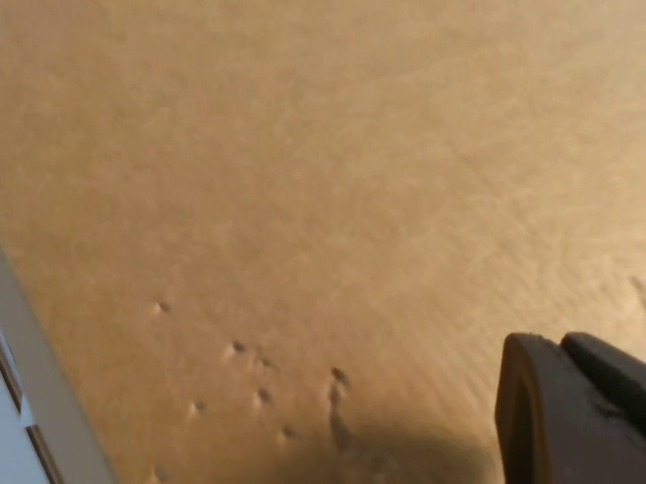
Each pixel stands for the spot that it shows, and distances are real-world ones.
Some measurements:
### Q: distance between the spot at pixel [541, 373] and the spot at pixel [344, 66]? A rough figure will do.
0.12 m

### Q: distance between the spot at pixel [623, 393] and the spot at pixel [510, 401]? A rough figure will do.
0.02 m

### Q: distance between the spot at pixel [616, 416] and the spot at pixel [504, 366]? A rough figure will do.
0.03 m

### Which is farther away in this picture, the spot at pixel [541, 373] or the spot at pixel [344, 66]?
the spot at pixel [344, 66]

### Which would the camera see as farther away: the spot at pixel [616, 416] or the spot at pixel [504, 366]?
the spot at pixel [504, 366]

